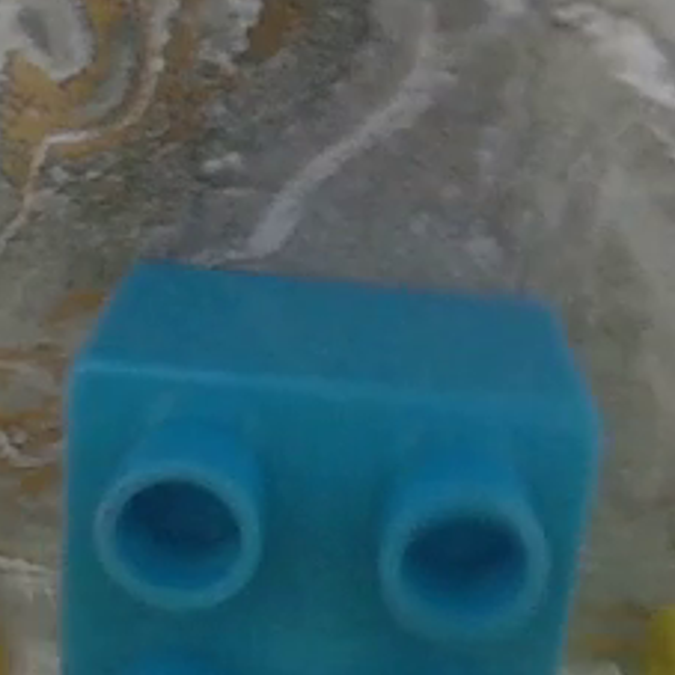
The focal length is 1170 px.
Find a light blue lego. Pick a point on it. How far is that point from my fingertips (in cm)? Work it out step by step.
Where the fingertips would meet: at (323, 669), depth: about 9.3 cm
Light blue lego: at (328, 480), depth: about 7.1 cm
Forward = object depth - fingertip depth = 7.1 - 9.3 = -2.2 cm
Right of the fingertips: about 0.0 cm
Down from the fingertips: about -2.0 cm
Straight-line distance = sqrt(forward^2 + right^2 + down^2) = sqrt((-2.2)^2 + 0.0^2 + (-2.0)^2) = 3.0 cm
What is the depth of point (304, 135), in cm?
8.2
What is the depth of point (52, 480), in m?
0.09
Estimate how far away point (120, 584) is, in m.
0.07
